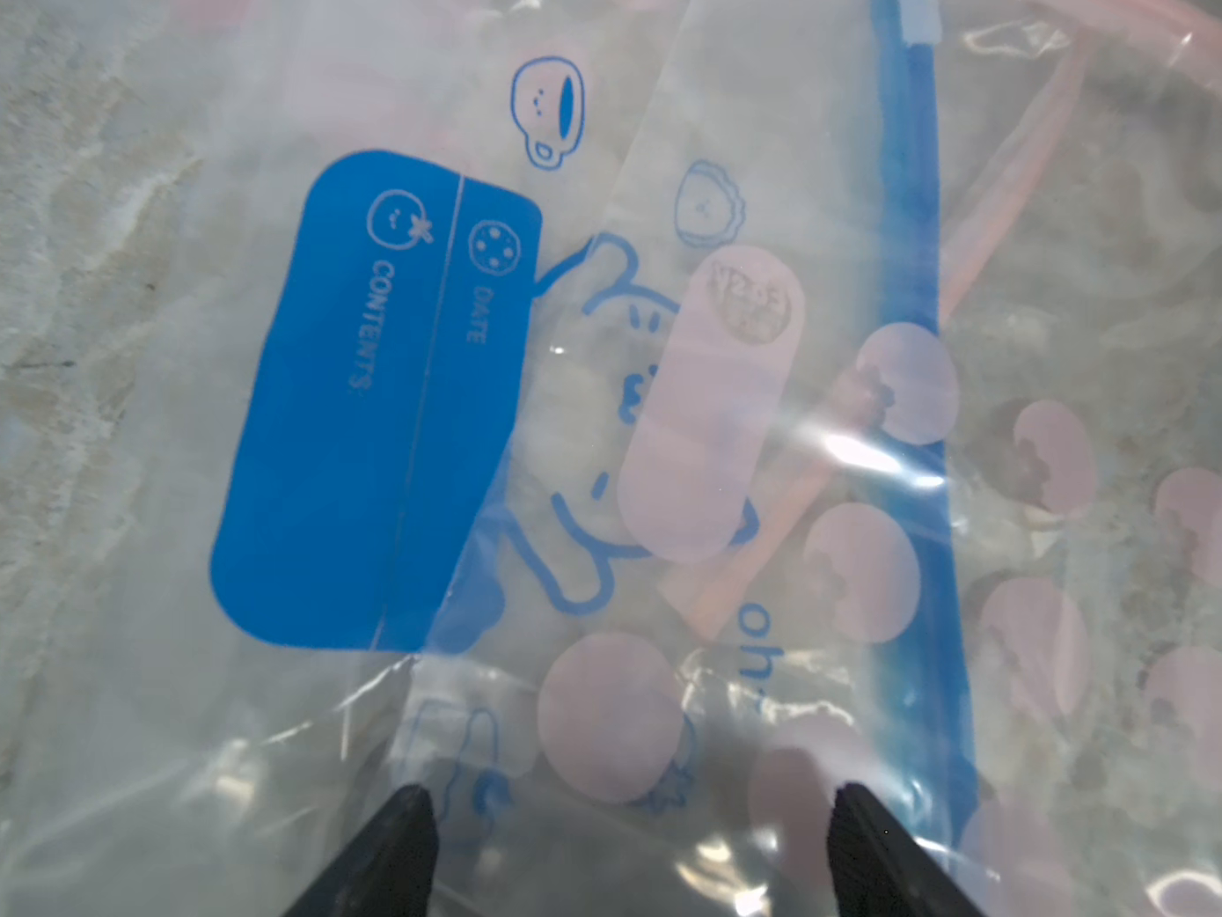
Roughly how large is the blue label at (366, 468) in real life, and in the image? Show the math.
Actual size ≈ 10.1 cm
Edges: (322, 647), (442, 167)
Size in the image = sqrt((442 - 322)^2 + (647 - 167)^2) = 495 px
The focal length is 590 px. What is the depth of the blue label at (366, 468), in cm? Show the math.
Distance = focal length * actual size / size in the image = 590 * 10.1 / 495 = 12.0 cm
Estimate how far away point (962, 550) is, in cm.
12.5
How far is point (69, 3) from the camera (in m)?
0.147
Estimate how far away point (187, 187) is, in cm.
13.4
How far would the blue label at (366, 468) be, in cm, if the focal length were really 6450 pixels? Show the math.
Distance = focal length * actual size / size in the image = 6450 * 10.1 / 495 = 131.6 cm
